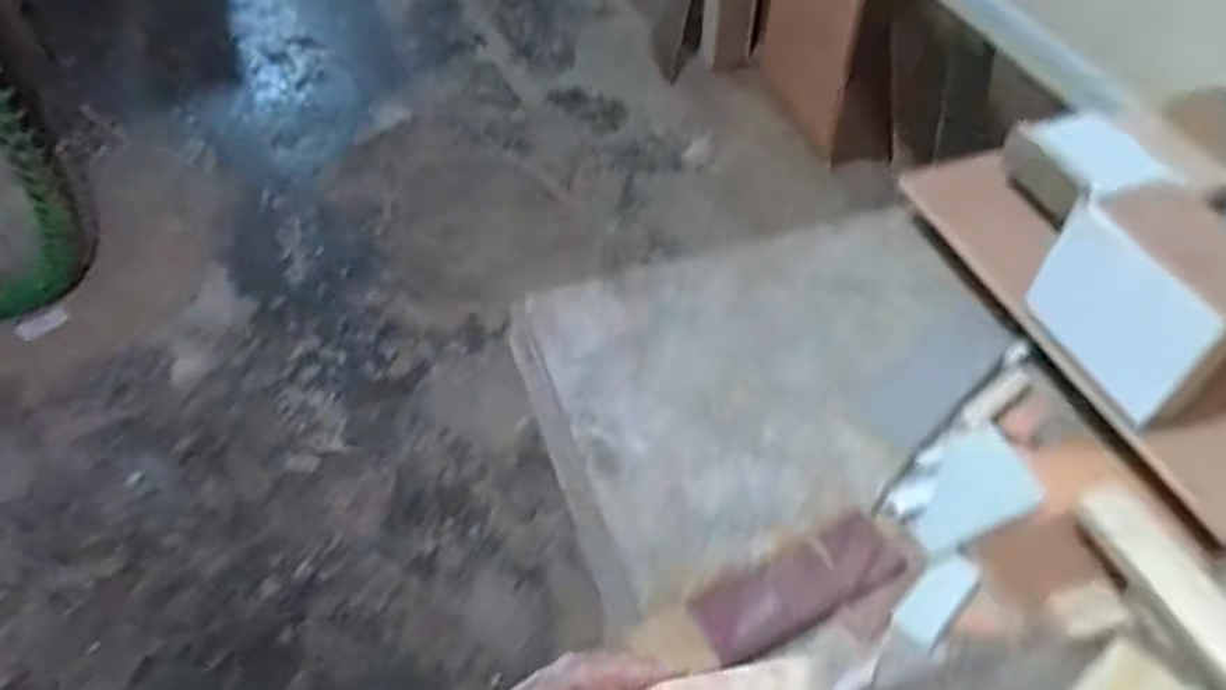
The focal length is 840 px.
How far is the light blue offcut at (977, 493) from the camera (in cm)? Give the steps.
Edges: (910, 530), (1030, 469)
Real size ≈ 10.2 cm
Size in pixels = sqrt((1030 - 910)^2 + (530 - 469)^2) = 135 px
Depth = focal length * real size / size in pixels = 840 * 10.2 / 135 = 63.5 cm
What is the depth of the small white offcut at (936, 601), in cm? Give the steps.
Edges: (965, 557), (907, 638)
Real size ≈ 7.0 cm
Size in pixels = sqrt((965 - 907)^2 + (638 - 557)^2) = 100 px
Depth = focal length * real size / size in pixels = 840 * 7.0 / 100 = 58.8 cm
